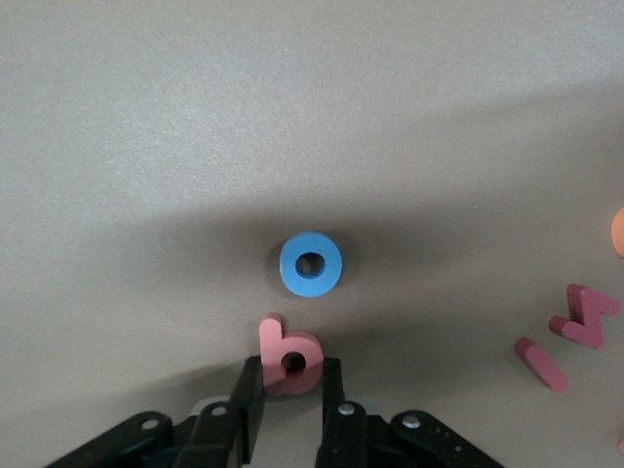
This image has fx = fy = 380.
Operator: Any idea how far point (297, 89) is from point (270, 102) (cm)?
Robot: It comes to 1 centimeter.
Operator: Please report the distance between the lens and point (284, 352). (in cm)
Robot: I'd estimate 15 centimeters.
Operator: How far into the scene is point (386, 209), counting from the camera (cm)?
Robot: About 15 centimeters.
Operator: What's the camera's distance to point (562, 70) (cm)?
Robot: That's 16 centimeters.
